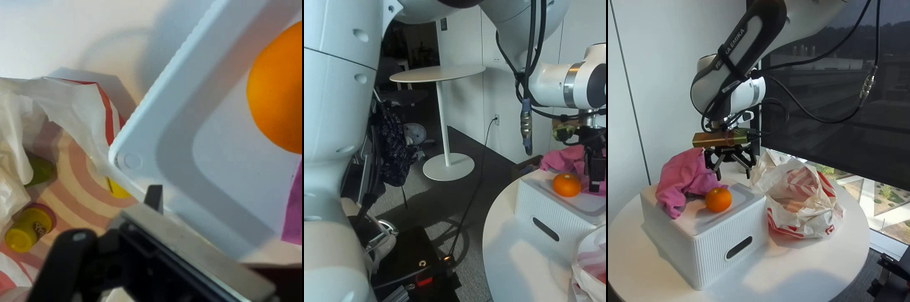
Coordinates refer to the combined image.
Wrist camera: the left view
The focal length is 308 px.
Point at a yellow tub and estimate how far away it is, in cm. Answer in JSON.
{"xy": [30, 228], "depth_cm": 41.3}
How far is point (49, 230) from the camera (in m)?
0.456
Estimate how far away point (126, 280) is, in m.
0.113
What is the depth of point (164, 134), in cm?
22.3
